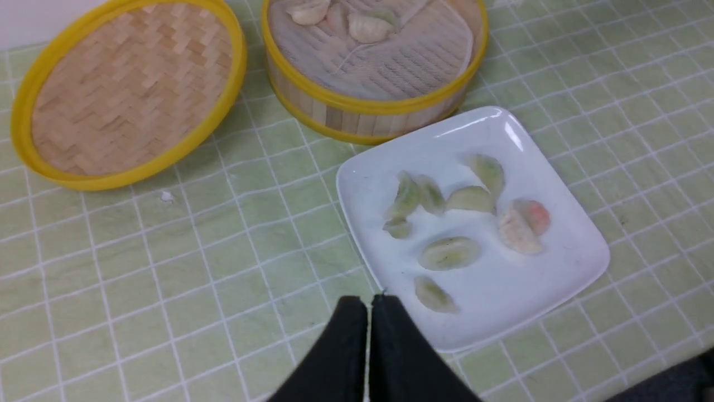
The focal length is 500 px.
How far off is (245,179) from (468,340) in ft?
0.931

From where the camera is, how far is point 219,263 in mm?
503

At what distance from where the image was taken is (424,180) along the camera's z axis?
55.2cm

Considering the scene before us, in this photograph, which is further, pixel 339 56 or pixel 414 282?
pixel 339 56

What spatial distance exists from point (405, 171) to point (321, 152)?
0.098 m

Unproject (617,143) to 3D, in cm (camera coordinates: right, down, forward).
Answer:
(31.0, -7.6, 60.9)

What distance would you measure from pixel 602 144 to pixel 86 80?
60.6 centimetres

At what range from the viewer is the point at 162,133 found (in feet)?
1.694

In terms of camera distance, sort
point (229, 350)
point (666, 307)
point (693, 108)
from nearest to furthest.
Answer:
point (229, 350) → point (666, 307) → point (693, 108)

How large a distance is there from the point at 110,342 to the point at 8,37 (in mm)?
393

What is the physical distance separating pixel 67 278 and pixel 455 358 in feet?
1.244

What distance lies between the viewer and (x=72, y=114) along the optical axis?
0.556m

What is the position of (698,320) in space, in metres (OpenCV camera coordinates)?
(0.350, 0.117, 0.522)

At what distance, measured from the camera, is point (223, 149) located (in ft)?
1.840

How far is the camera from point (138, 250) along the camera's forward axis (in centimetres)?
50.2

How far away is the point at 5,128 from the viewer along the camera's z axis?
55.1 centimetres

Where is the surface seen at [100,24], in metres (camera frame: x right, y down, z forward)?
(-0.307, -0.216, 0.599)

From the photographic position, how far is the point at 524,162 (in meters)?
0.576

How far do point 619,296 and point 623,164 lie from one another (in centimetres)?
16.5

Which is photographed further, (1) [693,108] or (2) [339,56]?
(1) [693,108]

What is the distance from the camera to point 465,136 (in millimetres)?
583

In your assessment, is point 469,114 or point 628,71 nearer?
point 469,114

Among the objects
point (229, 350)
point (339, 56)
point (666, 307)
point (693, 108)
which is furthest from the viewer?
point (693, 108)
